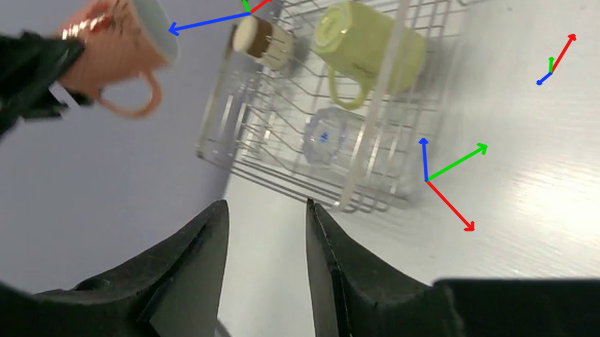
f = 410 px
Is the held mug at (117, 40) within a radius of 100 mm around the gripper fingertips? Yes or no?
No
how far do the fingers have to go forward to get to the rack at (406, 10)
302 mm
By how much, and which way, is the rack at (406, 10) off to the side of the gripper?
Right: 132 mm
